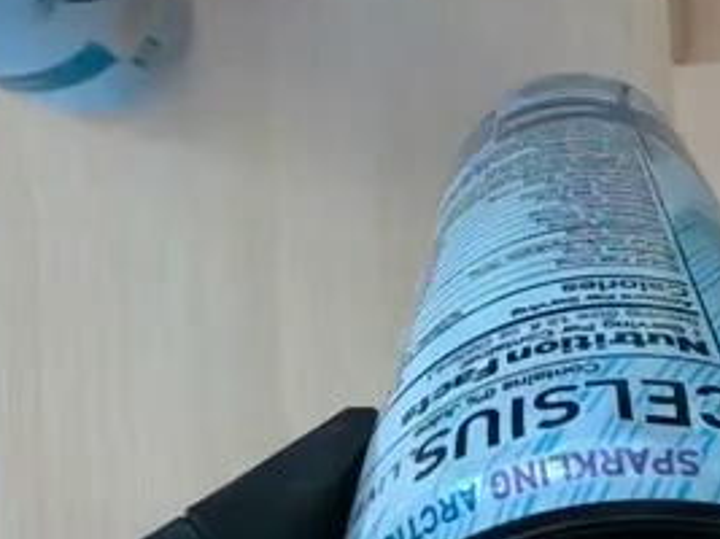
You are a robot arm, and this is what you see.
range to the spot at pixel <556, 181>: 11.8 centimetres.
larger camera distance the spot at pixel <160, 192> or the spot at pixel <511, 424>: The spot at pixel <160, 192>.
range the spot at pixel <125, 295> to the spot at pixel <190, 87>: 6.0 centimetres.
camera depth of the spot at pixel <475, 502>: 6.7 centimetres.
the spot at pixel <125, 295> distance from viewpoint: 25.6 centimetres.
viewer distance to the spot at pixel <190, 87>: 25.6 centimetres.
